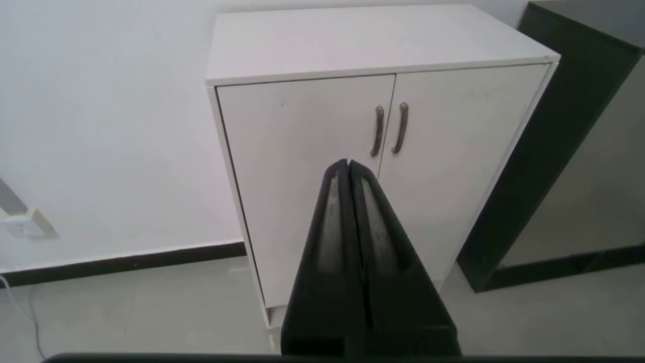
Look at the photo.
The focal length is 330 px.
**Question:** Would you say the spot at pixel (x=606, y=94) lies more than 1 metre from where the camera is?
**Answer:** no

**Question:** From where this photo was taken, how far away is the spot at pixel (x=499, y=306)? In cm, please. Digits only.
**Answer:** 109.6

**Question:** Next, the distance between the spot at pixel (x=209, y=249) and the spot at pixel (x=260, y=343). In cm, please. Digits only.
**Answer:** 35.0

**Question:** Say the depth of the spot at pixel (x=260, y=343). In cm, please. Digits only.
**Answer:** 98.4

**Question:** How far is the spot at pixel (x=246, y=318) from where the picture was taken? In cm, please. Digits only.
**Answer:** 102.9

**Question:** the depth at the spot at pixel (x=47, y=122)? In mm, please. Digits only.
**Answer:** 727

